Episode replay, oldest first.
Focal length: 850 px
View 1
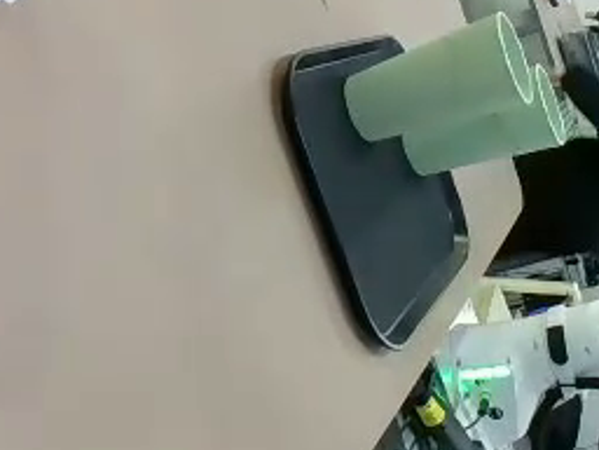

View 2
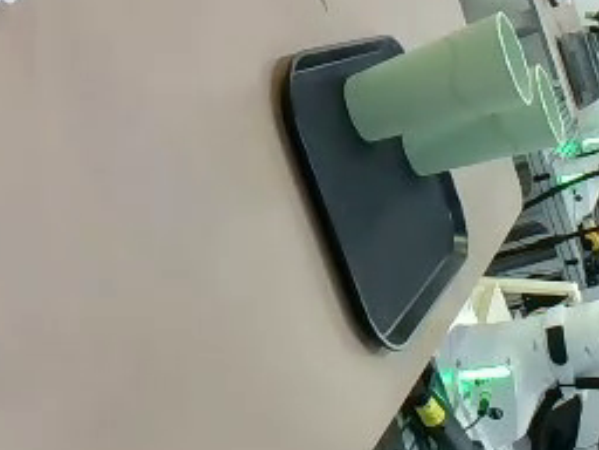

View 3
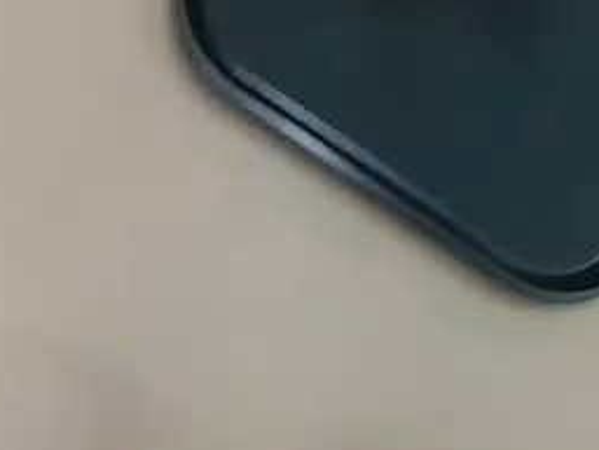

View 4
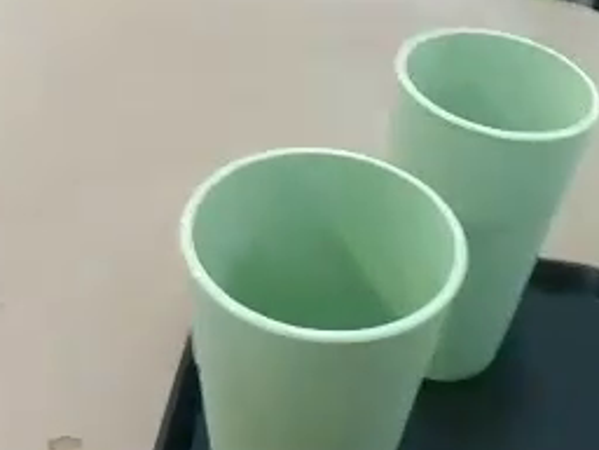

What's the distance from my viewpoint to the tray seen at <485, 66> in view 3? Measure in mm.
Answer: Approximately 398 millimetres.
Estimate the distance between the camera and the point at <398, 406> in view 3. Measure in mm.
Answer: Approximately 370 millimetres.
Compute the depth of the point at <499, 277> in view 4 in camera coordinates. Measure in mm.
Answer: Approximately 368 millimetres.
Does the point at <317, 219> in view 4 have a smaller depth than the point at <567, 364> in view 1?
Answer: Yes.
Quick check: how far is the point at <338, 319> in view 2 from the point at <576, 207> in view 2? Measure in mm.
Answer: Approximately 2220 millimetres.
